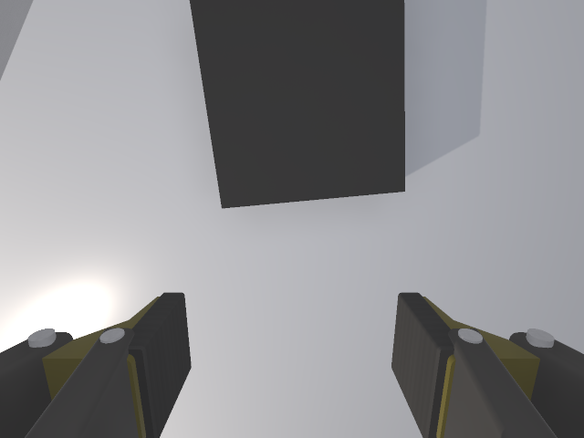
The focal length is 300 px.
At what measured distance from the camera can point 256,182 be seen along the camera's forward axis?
192 mm

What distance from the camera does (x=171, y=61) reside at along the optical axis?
205 millimetres

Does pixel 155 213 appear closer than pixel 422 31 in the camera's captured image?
No

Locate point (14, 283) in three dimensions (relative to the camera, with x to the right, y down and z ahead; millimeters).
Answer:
(-230, 53, 246)

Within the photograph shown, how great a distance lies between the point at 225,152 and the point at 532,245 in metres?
0.245

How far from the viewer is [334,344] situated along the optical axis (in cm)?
25.8

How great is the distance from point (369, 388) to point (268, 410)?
0.095 metres

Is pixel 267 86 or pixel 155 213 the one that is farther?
pixel 155 213

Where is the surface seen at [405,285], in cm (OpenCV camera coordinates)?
(9.3, 5.4, 24.4)

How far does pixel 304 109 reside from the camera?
181 mm

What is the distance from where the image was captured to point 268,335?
0.256 metres

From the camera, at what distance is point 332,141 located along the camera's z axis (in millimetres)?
186

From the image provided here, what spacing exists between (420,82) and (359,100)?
6.0 cm

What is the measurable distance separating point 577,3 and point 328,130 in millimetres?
187

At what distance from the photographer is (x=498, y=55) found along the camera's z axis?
203mm

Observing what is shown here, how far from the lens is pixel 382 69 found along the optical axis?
0.176 m

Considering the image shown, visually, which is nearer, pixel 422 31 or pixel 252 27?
pixel 252 27

